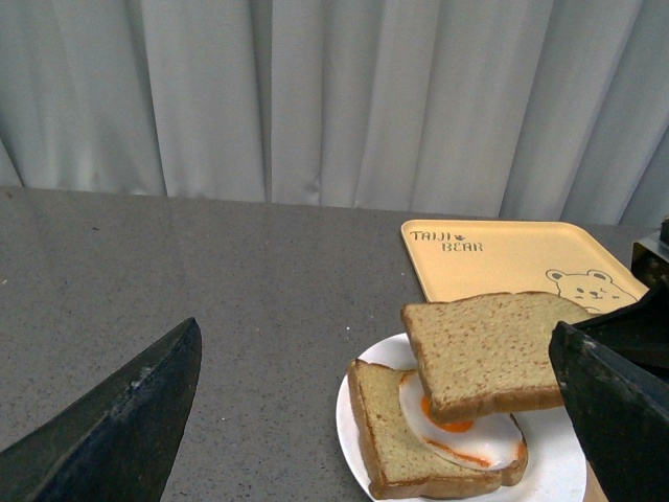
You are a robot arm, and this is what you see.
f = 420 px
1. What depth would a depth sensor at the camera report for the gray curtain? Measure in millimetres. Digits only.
626
